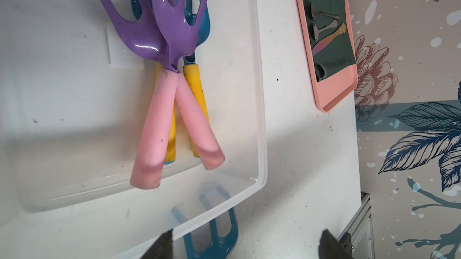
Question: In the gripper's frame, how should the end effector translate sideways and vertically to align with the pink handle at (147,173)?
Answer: 3.4 in to the left, then 1.3 in down

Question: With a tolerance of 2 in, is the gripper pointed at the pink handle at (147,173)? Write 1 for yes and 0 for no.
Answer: 0

